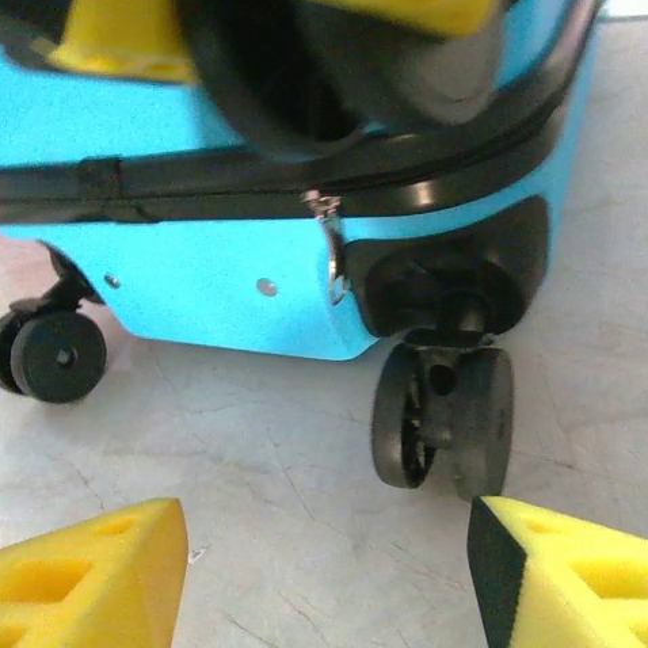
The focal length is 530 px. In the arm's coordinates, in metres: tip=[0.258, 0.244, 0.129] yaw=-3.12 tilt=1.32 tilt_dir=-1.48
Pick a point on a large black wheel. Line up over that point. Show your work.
Large black wheel: pixel (416, 82)
Where the gripper would land: below the picture
Gap right in the picture ~ 0.033 m
Gap up in the picture ~ 0.048 m
Picture right, in the arm's axes = (cos(yaw), sin(yaw)) = (cos(-3.12), sin(-3.12)) = (-1.000, -0.022)
Picture up, in the arm's axes = (-sin(yaw), cos(yaw)) = (0.022, -1.000)
Move = gap right * picture right + gap up * picture up = 0.033 * (-1.000, -0.022) + 0.048 * (0.022, -1.000) = (-0.032, -0.049) m
Target = tip + move = (0.258, 0.244) + (-0.032, -0.049) = (0.226, 0.195) m
Length of the move = sqrt((-0.032)**2 + (-0.049)**2) = 0.059 m
Already lined up (within 0.02 m)? 0.059 >= 0.02, so no
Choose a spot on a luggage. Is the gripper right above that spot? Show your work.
Luggage: pixel (414, 231)
Where the gripper would land: below the picture
Gap right in the picture ~ 0.027 m
Gap up in the picture ~ 0.103 m
Picture right, in the arm's axes = (cos(yaw), sin(yaw)) = (cos(-3.12), sin(-3.12)) = (-1.000, -0.022)
Picture up, in the arm's axes = (-sin(yaw), cos(yaw)) = (0.022, -1.000)
Move = gap right * picture right + gap up * picture up = 0.027 * (-1.000, -0.022) + 0.103 * (0.022, -1.000) = (-0.025, -0.104) m
Target = tip + move = (0.258, 0.244) + (-0.025, -0.104) = (0.233, 0.140) m
Length of the move = sqrt((-0.025)**2 + (-0.104)**2) = 0.107 m
Lined up (within 0.02 m)? 0.107 >= 0.02, so no
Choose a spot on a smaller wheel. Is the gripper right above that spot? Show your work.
Smaller wheel: pixel (2, 335)
Where the gripper would land: below the picture
Gap right in the picture ~ -0.206 m
Gap up in the picture ~ 0.175 m
Picture right, in the arm's axes = (cos(yaw), sin(yaw)) = (cos(-3.12), sin(-3.12)) = (-1.000, -0.022)
Picture up, in the arm's axes = (-sin(yaw), cos(yaw)) = (0.022, -1.000)
Move = gap right * picture right + gap up * picture up = -0.206 * (-1.000, -0.022) + 0.175 * (0.022, -1.000) = (0.210, -0.170) m
Target = tip + move = (0.258, 0.244) + (0.210, -0.170) = (0.468, 0.074) m
Length of the move = sqrt(0.210**2 + (-0.170)**2) = 0.270 m
Lined up (within 0.02 m)? 0.270 >= 0.02, so no
